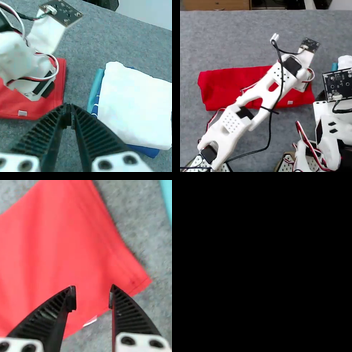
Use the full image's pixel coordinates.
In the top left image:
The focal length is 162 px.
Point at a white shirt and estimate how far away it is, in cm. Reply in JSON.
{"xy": [136, 107], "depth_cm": 34.3}
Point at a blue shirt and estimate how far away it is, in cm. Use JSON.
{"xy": [144, 150], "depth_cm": 31.7}
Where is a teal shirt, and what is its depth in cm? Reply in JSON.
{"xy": [94, 91], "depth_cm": 37.0}
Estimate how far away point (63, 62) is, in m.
0.383
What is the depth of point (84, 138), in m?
0.094
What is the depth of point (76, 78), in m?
0.385
